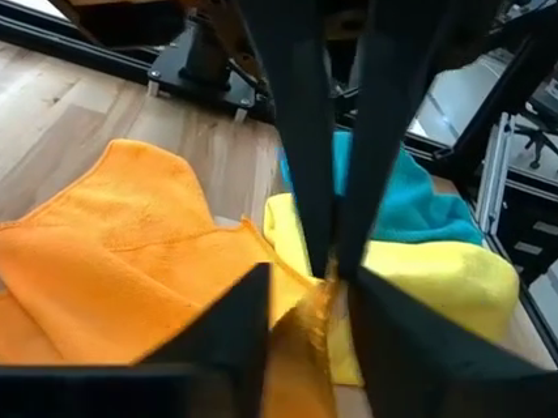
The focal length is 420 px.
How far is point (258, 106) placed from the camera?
0.523 m

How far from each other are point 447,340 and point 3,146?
393 mm

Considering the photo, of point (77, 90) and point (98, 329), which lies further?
point (77, 90)

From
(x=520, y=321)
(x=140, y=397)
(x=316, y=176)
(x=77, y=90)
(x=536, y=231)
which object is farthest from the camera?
(x=536, y=231)

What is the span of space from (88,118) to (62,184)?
0.372 feet

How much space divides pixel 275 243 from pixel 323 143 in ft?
0.833

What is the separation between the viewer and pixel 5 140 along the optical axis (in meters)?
0.359

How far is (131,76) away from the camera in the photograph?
513 mm

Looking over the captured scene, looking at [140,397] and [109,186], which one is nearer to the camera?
[140,397]

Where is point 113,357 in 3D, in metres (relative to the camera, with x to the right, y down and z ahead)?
(-0.091, 0.081, 0.230)

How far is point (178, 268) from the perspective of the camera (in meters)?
0.300

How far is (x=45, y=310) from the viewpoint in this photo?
0.242 metres

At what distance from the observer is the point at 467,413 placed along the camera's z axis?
2.03 inches

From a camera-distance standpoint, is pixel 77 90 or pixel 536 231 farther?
pixel 536 231

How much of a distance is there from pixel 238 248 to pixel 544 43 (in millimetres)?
430

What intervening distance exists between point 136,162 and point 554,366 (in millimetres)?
411

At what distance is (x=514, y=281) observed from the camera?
0.345 meters

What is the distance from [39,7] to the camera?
0.557 m

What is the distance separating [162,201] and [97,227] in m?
0.060

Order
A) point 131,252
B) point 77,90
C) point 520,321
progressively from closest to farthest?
point 131,252
point 520,321
point 77,90

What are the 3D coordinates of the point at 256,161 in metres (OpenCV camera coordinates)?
(-0.025, -0.053, 0.470)

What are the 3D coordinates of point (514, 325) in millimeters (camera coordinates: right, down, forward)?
(222, 110, 396)

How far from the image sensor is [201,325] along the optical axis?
70 mm
